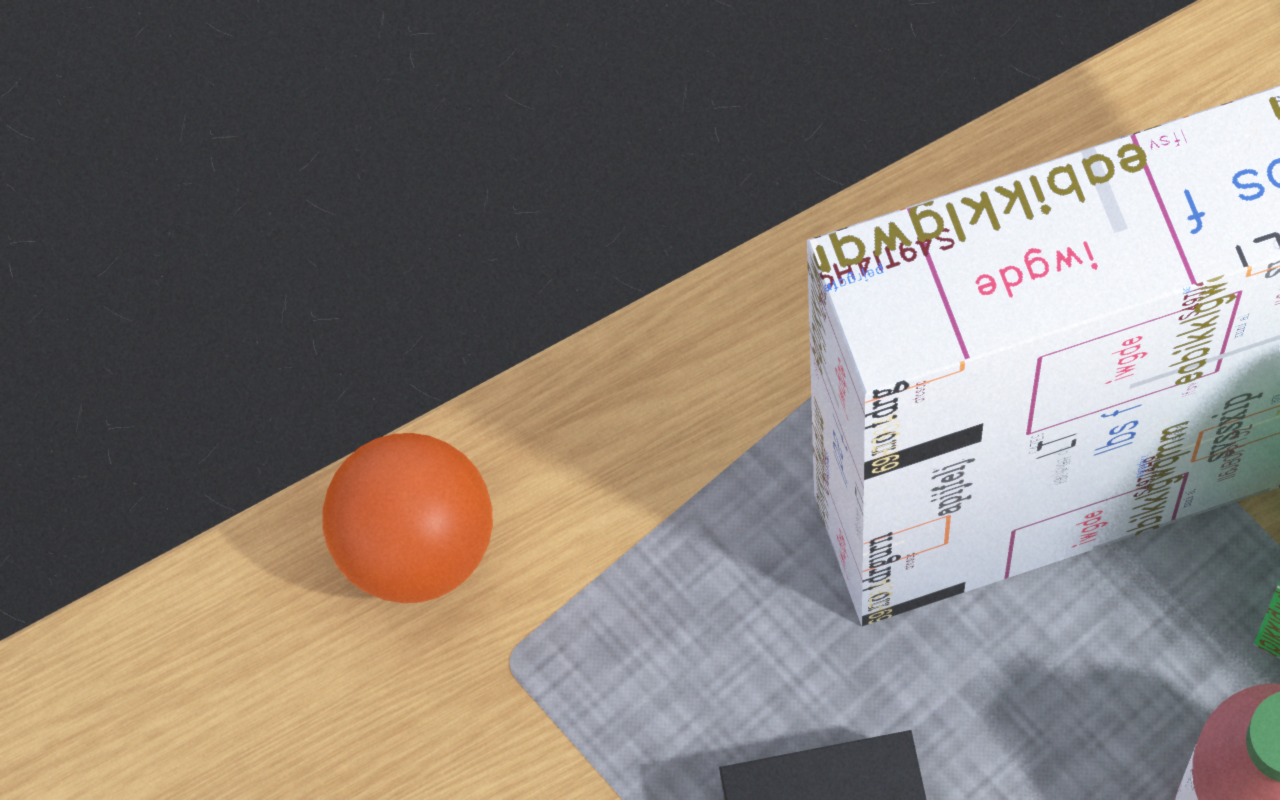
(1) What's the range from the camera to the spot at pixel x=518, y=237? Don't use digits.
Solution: Two hundred twenty-nine centimetres.
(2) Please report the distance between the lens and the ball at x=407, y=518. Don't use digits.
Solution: One hundred thirty-two centimetres.
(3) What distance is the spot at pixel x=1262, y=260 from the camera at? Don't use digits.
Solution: One hundred twelve centimetres.
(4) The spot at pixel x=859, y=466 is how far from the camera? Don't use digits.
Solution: One hundred nineteen centimetres.
